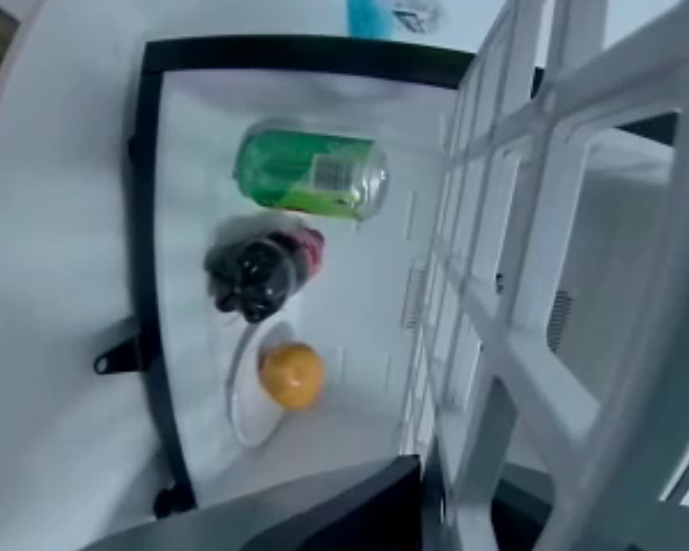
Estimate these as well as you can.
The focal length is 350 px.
Q: does the surface at <132, 446> sit closer to the lens than the surface at <267, 460> does
Reply YES or NO.
A: YES
Q: For my depth test, please say which of the surface at <384, 244> and the surface at <380, 164> is the farther object. Tell me briefly.
A: The surface at <384, 244>, by depth.
Q: Which of the two, the surface at <386, 76> or the surface at <304, 159>, is further from the camera? Tell me briefly.
A: the surface at <304, 159>
Q: What's the distance to the surface at <198, 125> from the camera position? I need it in centimetres. Tell me briefly.
A: 24.8 cm, roughly.
